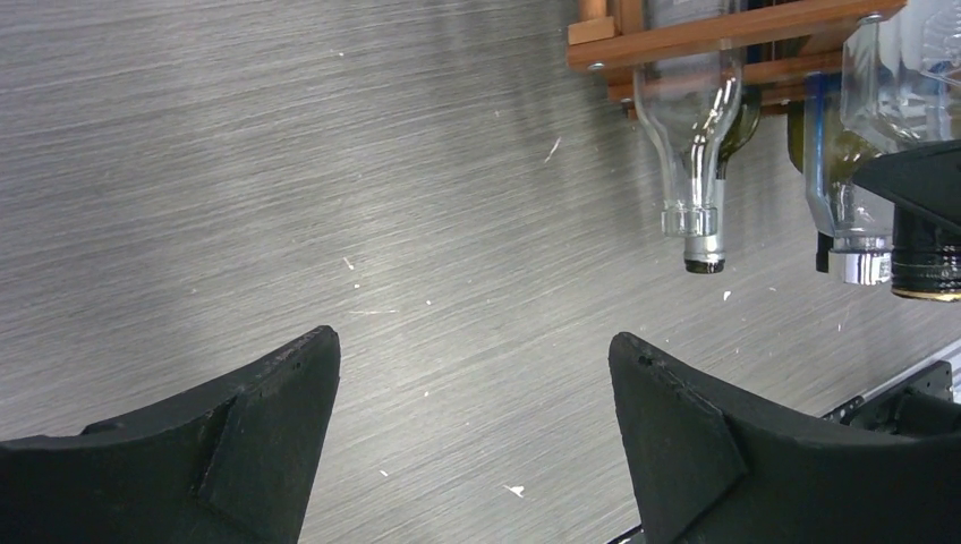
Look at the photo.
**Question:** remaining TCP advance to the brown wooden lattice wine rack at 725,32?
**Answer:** Approximately 11.9 cm.

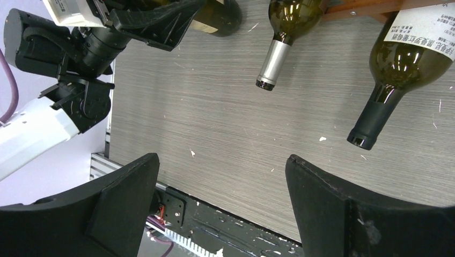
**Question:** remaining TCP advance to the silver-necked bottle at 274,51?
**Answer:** Approximately 21.2 cm.

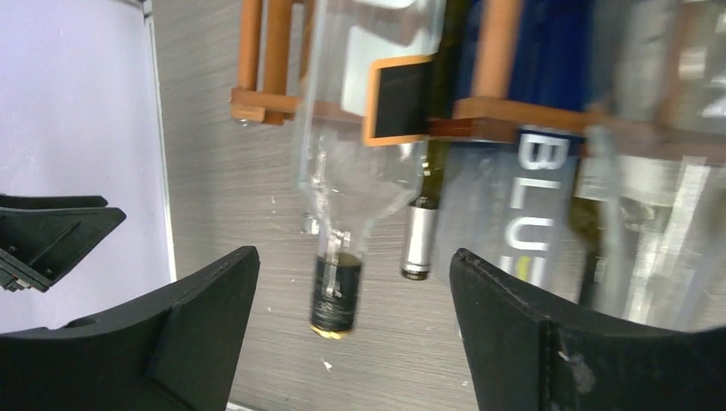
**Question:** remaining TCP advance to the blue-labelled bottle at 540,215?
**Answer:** Approximately 5.8 cm.

